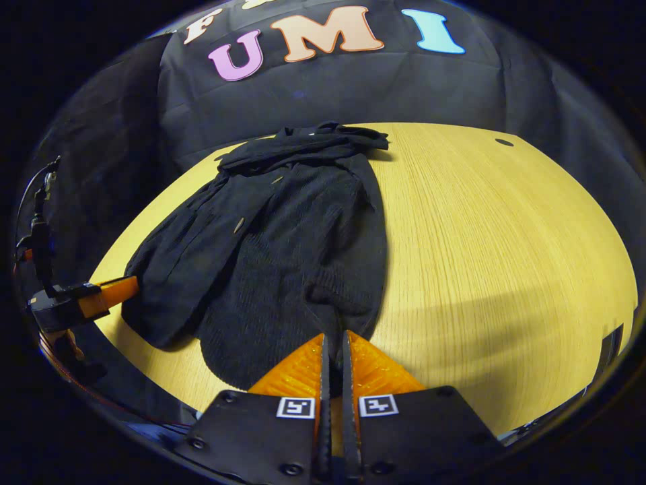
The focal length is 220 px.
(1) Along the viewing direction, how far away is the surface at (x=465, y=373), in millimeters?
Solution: 96 mm
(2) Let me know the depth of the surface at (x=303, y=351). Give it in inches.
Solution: 4 in
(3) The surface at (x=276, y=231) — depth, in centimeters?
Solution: 24 cm
